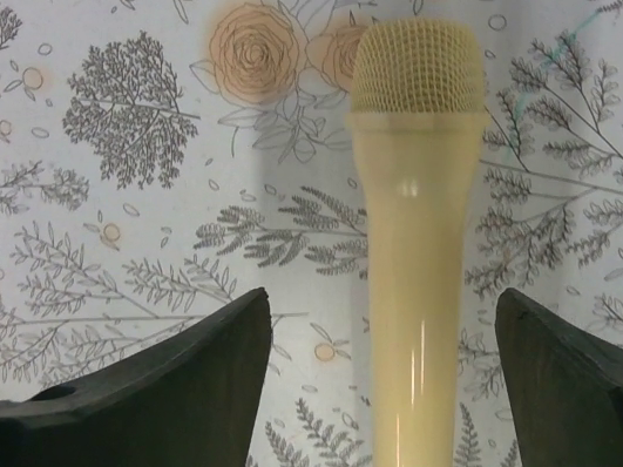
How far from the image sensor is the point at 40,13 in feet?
0.745

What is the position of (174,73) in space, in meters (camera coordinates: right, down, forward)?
(-0.055, -0.065, 0.217)

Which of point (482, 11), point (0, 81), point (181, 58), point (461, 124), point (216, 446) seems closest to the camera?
point (216, 446)

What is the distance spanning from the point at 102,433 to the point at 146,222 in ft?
0.571

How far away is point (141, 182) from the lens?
0.752 feet

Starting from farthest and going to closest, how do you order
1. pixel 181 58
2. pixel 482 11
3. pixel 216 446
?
pixel 181 58, pixel 482 11, pixel 216 446

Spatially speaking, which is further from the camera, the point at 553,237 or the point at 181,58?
the point at 181,58

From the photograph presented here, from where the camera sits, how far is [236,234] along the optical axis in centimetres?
22.2

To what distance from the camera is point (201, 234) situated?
0.742 feet

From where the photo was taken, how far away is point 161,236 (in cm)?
23.1

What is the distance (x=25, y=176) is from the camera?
242mm

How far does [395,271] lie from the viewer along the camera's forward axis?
0.567 ft

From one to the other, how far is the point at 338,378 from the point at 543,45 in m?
0.159

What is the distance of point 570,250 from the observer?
0.618 ft

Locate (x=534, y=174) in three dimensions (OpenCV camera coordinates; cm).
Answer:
(8.7, -2.3, 18.7)

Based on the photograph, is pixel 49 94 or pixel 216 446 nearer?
pixel 216 446

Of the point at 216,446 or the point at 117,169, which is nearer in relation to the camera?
the point at 216,446

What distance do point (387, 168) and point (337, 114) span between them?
2.08 inches

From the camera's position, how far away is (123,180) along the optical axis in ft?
0.757

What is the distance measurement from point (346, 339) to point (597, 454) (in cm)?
15.1

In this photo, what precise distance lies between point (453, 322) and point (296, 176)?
86 mm

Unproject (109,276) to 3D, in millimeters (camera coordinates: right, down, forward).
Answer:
(-89, 19, 241)

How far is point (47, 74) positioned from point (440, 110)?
173 mm
